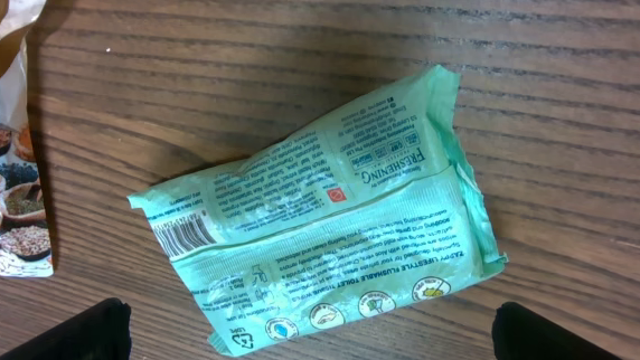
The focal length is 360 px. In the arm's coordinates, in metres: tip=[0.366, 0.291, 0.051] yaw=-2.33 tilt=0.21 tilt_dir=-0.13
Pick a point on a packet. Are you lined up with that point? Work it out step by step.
Packet: at (327, 231)
Going straight down, the gripper lands at: (331, 264)
Error right in the image: about -0.002 m
Error up in the image: about 0.012 m
Image right, in the arm's axes = (cos(yaw), sin(yaw)) = (cos(-2.33), sin(-2.33)) = (-0.688, -0.725)
Image up, in the arm's axes = (-sin(yaw), cos(yaw)) = (0.725, -0.688)
Move = error right * image right + error up * image up = -0.002 * (-0.688, -0.725) + 0.012 * (0.725, -0.688) = (0.010, -0.007) m
Goal = tip + move = (0.366, 0.291) + (0.010, -0.007) = (0.376, 0.284) m
Distance to move = sqrt(0.010^2 + (-0.007)^2) = 0.012 m
Lined up (within 0.02 m)? 0.012 < 0.02, so yes
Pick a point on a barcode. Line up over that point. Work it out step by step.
Barcode: at (182, 236)
Going straight down, the gripper lands at: (331, 264)
Error right in the image: about -0.054 m
Error up in the image: about 0.006 m
Image right, in the arm's axes = (cos(yaw), sin(yaw)) = (cos(-2.33), sin(-2.33)) = (-0.688, -0.725)
Image up, in the arm's axes = (-sin(yaw), cos(yaw)) = (0.725, -0.688)
Move = error right * image right + error up * image up = -0.054 * (-0.688, -0.725) + 0.006 * (0.725, -0.688) = (0.042, 0.035) m
Goal = tip + move = (0.366, 0.291) + (0.042, 0.035) = (0.408, 0.326) m
Distance to move = sqrt(0.042^2 + 0.035^2) = 0.055 m
Lined up before moving (within 0.02 m)? 0.055 >= 0.02, so no
